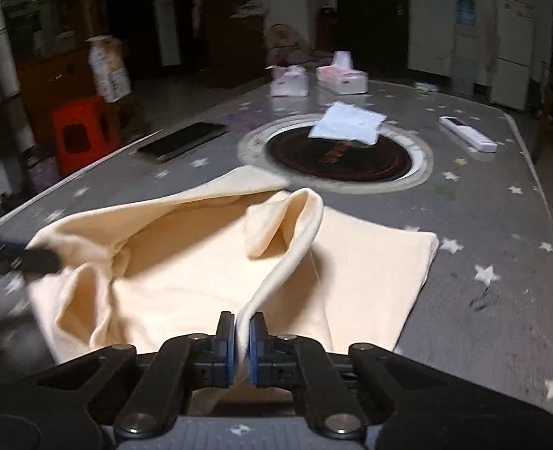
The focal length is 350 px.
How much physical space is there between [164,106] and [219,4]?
4.399 feet

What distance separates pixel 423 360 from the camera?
0.754 feet

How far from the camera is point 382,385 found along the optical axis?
2.71 inches

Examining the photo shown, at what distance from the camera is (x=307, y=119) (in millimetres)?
675

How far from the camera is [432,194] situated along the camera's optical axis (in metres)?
0.43

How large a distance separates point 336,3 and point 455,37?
1.69 meters

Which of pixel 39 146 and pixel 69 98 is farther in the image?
pixel 69 98

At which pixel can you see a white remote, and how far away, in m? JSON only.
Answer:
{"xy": [467, 134], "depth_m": 0.588}

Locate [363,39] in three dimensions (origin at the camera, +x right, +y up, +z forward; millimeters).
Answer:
(1265, 2575, 4294)

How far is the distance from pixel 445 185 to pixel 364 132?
0.21m

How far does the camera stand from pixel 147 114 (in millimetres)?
3101

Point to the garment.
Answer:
(203, 268)

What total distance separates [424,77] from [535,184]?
14.959 feet

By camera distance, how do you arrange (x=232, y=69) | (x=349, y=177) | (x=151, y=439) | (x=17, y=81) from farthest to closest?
(x=232, y=69), (x=17, y=81), (x=349, y=177), (x=151, y=439)

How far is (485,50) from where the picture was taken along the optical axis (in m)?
3.53

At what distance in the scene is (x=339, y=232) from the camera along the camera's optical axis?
0.33 m

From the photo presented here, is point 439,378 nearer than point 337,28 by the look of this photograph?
Yes

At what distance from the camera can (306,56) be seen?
378.4 centimetres

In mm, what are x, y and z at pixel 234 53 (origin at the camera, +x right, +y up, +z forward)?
(-451, 1991, 3682)
